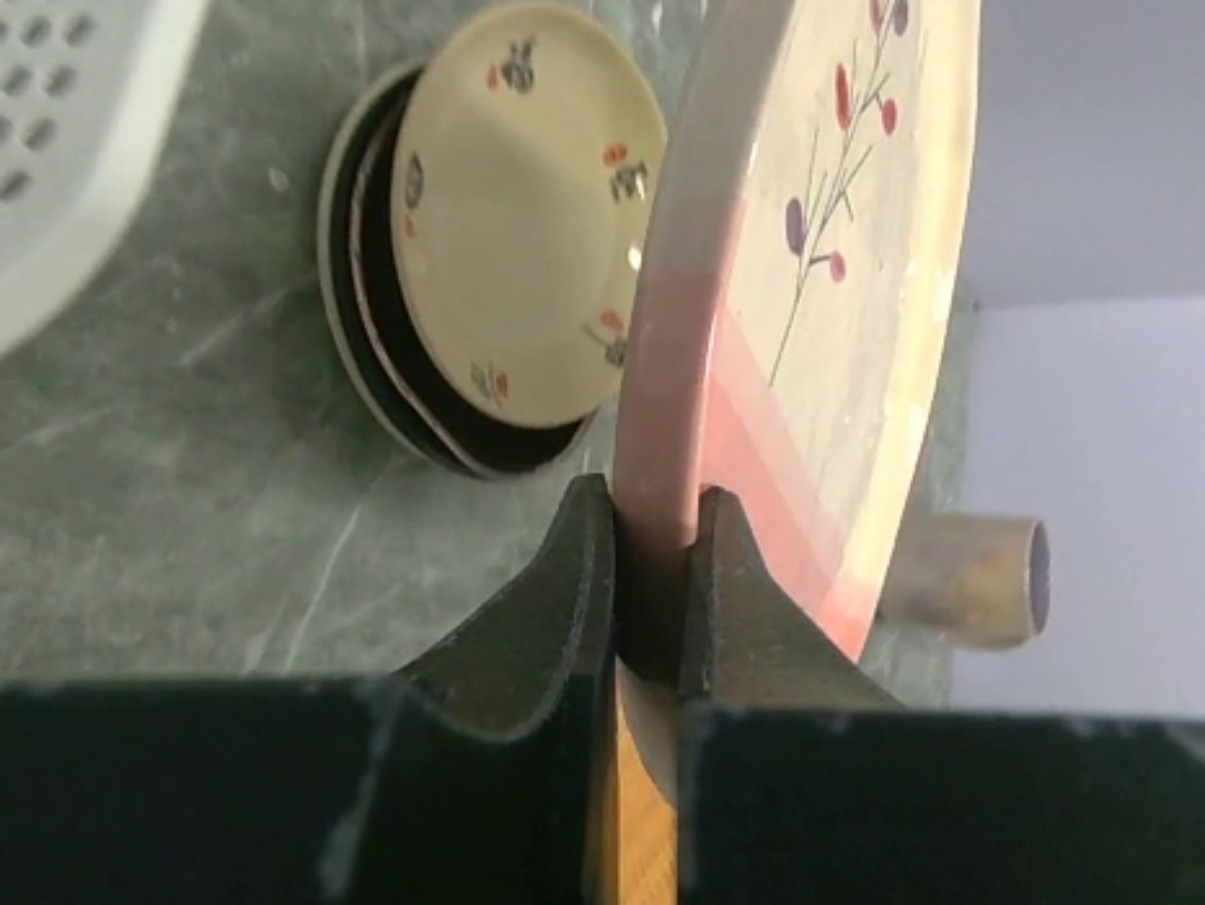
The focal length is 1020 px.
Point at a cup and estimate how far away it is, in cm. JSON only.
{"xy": [965, 580], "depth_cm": 71.5}
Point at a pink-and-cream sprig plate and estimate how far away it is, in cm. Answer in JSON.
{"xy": [802, 239], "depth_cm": 17.4}
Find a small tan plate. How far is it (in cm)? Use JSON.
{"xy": [521, 223], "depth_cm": 37.7}
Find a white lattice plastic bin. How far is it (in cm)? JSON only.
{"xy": [6, 73], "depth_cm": 20.3}
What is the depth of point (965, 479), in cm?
99.4
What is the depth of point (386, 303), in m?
0.313
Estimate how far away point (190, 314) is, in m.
0.286
